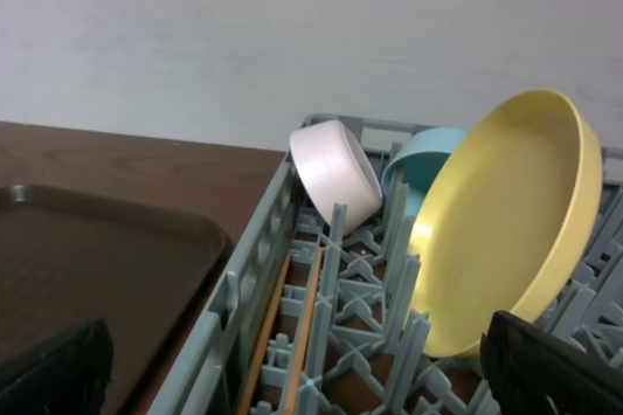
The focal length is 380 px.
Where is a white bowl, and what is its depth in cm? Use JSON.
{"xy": [334, 168], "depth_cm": 34.5}
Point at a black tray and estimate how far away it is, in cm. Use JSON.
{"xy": [46, 257], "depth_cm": 36.1}
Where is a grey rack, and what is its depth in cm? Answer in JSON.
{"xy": [604, 315], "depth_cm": 32.7}
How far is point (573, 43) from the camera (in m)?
0.49
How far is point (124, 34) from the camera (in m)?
0.56
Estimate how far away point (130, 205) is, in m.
0.43
